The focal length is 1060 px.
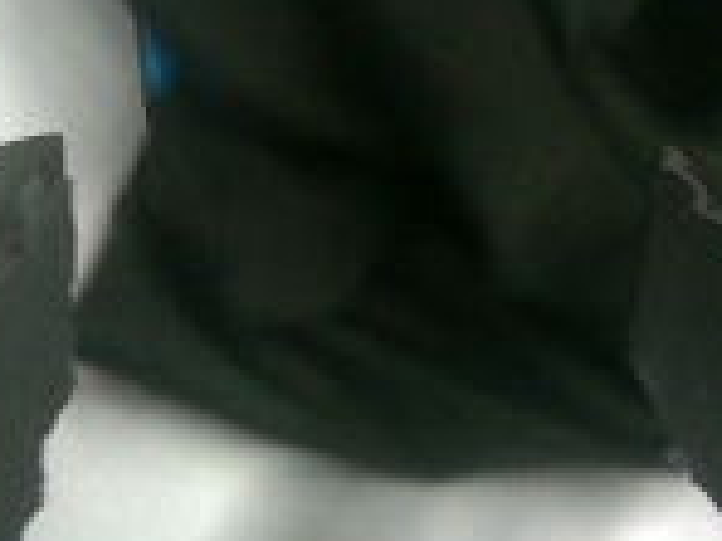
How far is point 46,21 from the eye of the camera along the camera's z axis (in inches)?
6.81

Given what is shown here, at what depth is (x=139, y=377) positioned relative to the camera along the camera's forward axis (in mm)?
147

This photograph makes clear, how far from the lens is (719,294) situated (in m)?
0.087

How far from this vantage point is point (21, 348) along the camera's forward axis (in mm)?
81

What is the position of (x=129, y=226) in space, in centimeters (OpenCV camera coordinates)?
(-3.5, -0.7, 15.7)

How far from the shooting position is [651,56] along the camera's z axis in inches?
6.99

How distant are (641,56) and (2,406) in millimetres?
131

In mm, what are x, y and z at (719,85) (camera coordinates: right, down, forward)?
(58, -31, 177)

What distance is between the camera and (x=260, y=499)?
14.1 cm

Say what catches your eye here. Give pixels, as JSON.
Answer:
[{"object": "dark hem", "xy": [373, 309]}]

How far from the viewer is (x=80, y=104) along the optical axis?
6.59 inches

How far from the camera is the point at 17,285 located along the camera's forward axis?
7.9 centimetres
